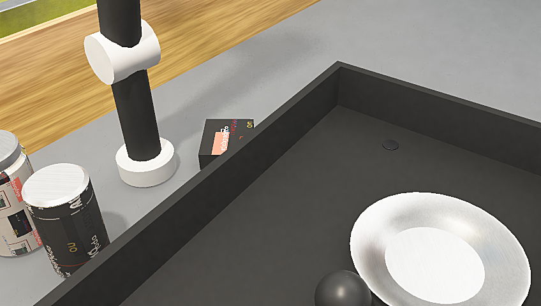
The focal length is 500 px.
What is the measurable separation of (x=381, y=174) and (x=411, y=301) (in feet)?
0.70

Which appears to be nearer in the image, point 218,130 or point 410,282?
point 410,282

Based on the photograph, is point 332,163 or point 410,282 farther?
point 332,163

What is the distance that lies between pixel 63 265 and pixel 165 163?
0.19 m

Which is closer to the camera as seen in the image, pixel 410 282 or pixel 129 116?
pixel 410 282

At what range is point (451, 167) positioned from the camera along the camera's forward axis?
703 mm

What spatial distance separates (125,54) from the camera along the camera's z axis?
1.857ft

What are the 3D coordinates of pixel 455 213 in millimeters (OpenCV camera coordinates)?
(226, 74, 612)

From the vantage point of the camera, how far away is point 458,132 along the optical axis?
2.383 ft

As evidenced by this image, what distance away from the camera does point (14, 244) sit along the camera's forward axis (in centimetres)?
57.3

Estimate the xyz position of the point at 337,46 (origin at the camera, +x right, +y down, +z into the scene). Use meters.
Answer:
(0.135, -0.215, 1.006)

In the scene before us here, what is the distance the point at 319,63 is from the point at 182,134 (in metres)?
0.32

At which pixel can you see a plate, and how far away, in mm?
[438,254], 577 mm

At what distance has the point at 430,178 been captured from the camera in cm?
68.6

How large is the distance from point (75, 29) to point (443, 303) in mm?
730

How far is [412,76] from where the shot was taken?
90.9 centimetres

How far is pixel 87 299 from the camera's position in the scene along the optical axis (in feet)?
1.60

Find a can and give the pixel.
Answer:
(66, 215)

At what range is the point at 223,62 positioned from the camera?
3.139ft

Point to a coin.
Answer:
(390, 145)
